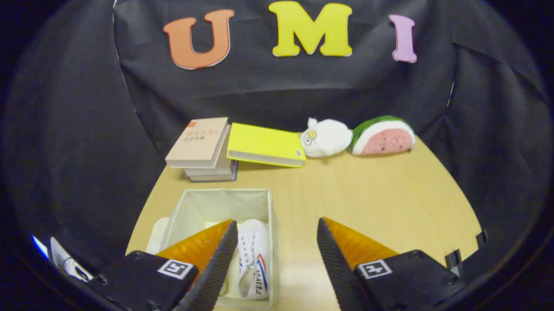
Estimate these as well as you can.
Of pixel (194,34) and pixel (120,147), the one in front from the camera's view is pixel (194,34).
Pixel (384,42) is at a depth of 42.7cm.
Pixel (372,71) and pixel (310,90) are 23.4cm apart.
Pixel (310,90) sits 55.2cm from the camera.
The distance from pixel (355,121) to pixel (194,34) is 65.9cm.
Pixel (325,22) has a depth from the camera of 40.4cm.
